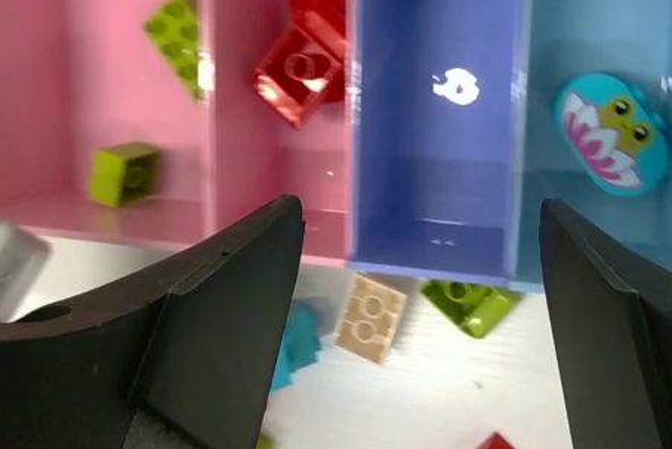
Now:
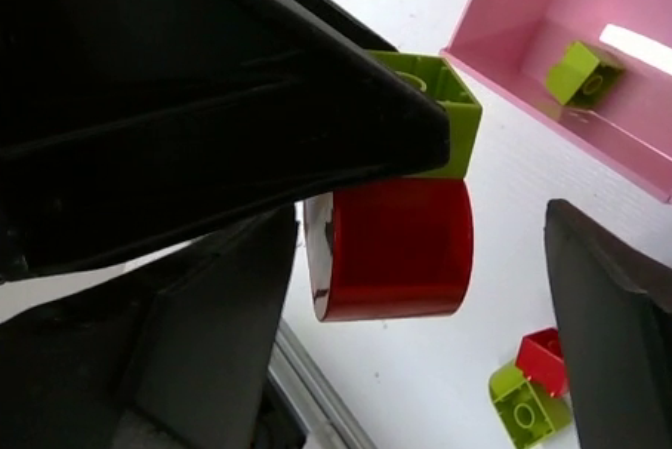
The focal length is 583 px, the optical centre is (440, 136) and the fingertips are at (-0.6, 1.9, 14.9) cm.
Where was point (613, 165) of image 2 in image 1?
[178, 237]
